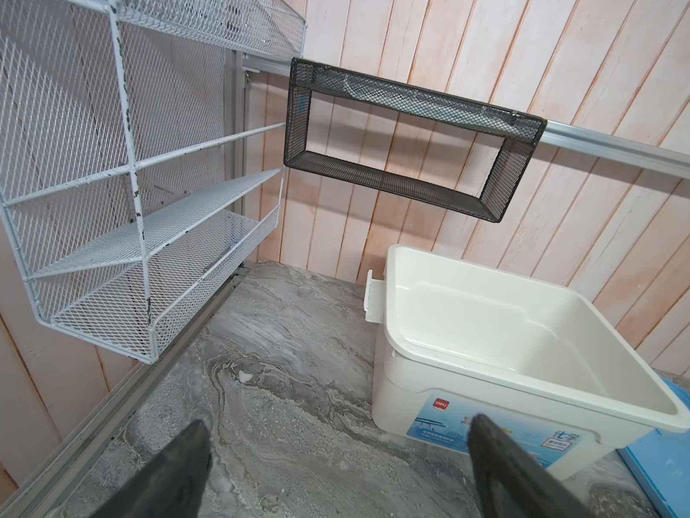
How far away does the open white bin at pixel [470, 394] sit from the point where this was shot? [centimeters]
About 32.2 cm
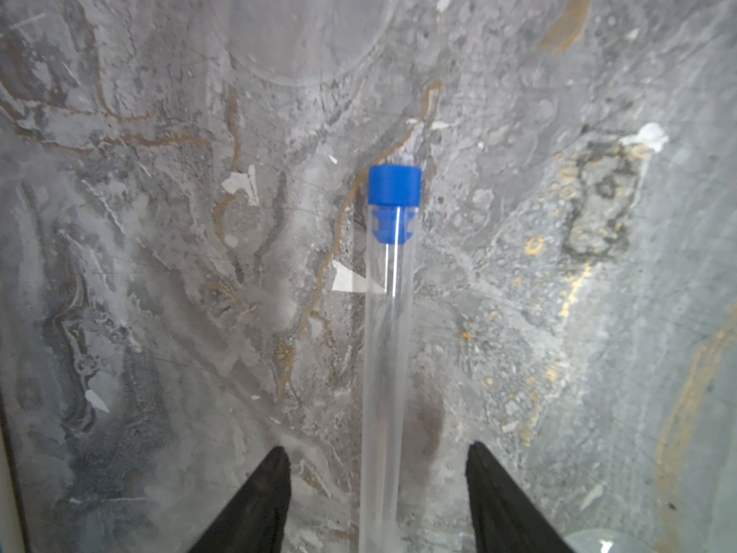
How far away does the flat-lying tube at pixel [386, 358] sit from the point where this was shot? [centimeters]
About 11.1 cm
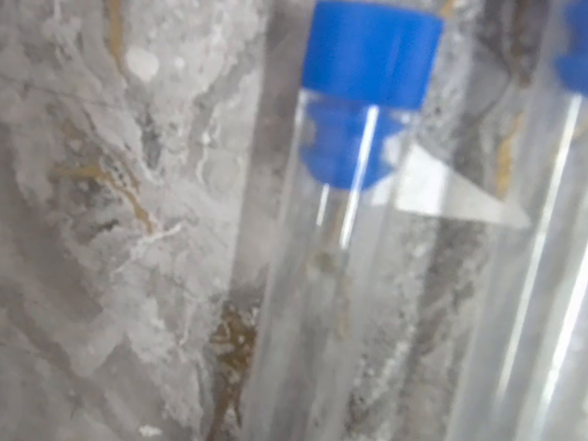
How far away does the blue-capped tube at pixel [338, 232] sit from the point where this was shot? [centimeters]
About 8.4 cm
